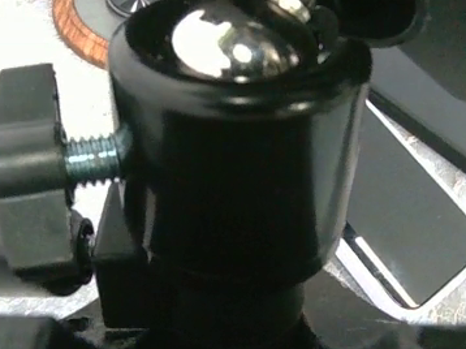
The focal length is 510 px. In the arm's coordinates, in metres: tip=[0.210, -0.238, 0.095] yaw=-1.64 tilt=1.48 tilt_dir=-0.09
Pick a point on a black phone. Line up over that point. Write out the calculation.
Black phone: at (410, 244)
Where the gripper would land: (190, 316)
Gap right in the image ≈ 0.105 m
Gap up in the image ≈ 0.039 m
Image right, in the arm's axes = (cos(yaw), sin(yaw)) = (cos(-1.64), sin(-1.64)) = (-0.069, -0.998)
Image up, in the arm's axes = (-sin(yaw), cos(yaw)) = (0.998, -0.069)
Move = gap right × image right + gap up × image up = 0.105 × (-0.069, -0.998) + 0.039 × (0.998, -0.069) = (0.032, -0.107) m
Target = tip + move = (0.210, -0.238) + (0.032, -0.107) = (0.242, -0.345) m
Length of the move = √(0.032² + (-0.107)²) = 0.112 m
Already lined up (within 0.02 m)? 0.112 ≥ 0.02, so no
